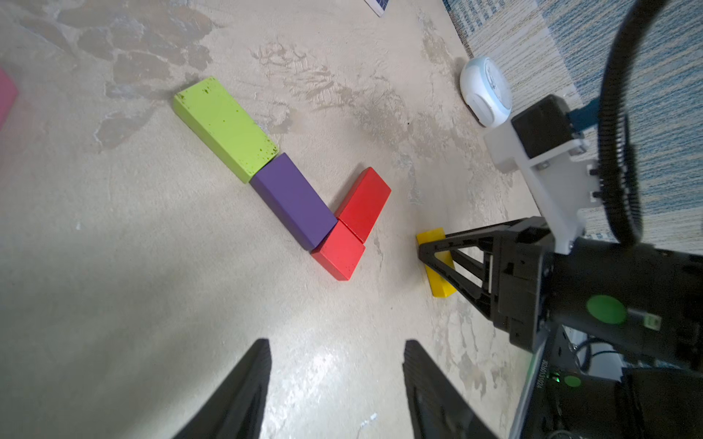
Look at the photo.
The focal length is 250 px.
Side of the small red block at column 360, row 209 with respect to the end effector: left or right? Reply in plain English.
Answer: Right.
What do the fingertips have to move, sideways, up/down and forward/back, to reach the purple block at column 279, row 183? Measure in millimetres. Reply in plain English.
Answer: You'd move 42 millimetres left, 30 millimetres up and 94 millimetres forward.
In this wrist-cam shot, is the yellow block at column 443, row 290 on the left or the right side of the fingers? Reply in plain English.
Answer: Right, judging by the image.
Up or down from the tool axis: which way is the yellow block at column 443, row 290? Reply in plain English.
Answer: For pointing at the yellow block at column 443, row 290, the required vertical shift in gripper coordinates is down.
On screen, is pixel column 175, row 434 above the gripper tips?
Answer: No.
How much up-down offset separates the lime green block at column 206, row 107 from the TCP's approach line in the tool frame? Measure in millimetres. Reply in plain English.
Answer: It's 74 millimetres up.
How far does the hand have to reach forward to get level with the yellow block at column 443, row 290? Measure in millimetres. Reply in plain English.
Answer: 117 millimetres.
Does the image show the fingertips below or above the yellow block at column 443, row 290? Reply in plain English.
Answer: In the image, the fingertips are below the yellow block at column 443, row 290.
